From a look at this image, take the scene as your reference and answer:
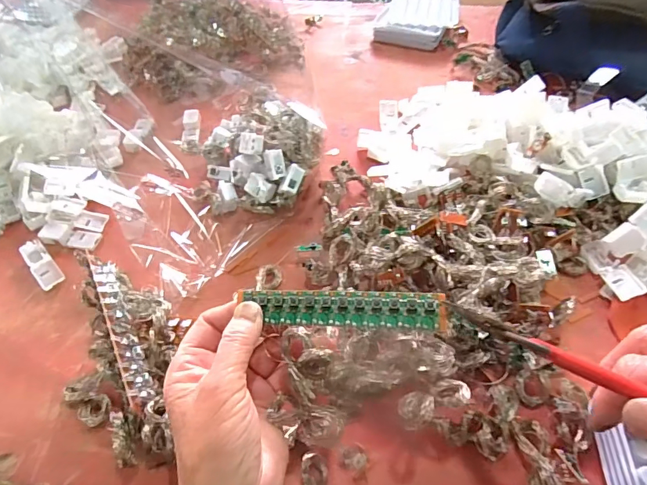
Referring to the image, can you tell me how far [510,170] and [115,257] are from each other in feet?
1.226

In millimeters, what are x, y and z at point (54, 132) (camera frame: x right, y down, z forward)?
(-297, -121, 461)

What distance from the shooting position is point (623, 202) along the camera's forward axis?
0.395 meters

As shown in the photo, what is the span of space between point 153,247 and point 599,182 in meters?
0.397

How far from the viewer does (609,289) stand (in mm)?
358

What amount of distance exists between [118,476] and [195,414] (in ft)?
0.365

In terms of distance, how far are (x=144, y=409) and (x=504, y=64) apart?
0.536 metres

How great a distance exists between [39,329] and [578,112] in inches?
20.67

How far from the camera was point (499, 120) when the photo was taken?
1.395 ft

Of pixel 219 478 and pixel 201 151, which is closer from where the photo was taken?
pixel 219 478

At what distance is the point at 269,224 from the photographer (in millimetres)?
412

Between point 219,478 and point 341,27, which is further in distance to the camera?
point 341,27

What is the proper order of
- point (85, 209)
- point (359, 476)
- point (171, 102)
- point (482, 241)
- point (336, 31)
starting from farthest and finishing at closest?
point (336, 31)
point (171, 102)
point (85, 209)
point (482, 241)
point (359, 476)

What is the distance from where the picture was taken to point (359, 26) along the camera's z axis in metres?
0.651

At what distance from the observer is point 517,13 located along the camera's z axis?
0.544m

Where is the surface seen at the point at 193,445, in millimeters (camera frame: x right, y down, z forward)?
(-66, 103, 216)

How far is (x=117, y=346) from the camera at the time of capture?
0.916ft

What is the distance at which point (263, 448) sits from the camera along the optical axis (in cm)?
23.9

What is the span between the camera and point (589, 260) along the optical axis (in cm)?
37.4

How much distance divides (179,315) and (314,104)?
306 millimetres

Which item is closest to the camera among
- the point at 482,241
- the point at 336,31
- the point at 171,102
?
the point at 482,241

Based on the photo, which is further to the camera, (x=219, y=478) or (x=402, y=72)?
(x=402, y=72)

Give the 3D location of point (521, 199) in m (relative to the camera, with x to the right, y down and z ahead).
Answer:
(0.163, -0.035, 0.367)
